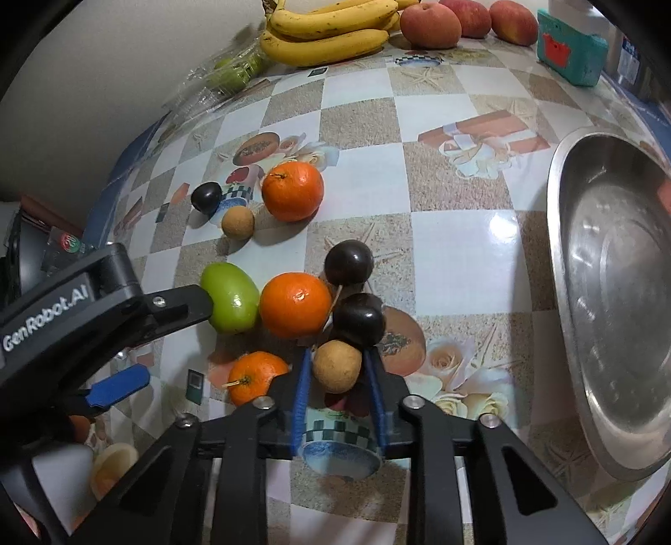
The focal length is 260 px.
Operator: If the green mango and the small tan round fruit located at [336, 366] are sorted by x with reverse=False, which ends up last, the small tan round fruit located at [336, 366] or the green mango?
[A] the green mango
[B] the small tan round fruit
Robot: B
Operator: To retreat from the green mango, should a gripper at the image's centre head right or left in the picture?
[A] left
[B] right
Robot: B
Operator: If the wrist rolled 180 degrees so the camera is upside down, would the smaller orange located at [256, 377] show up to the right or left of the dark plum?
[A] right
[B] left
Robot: A
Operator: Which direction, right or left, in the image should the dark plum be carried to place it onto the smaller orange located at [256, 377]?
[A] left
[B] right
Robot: A
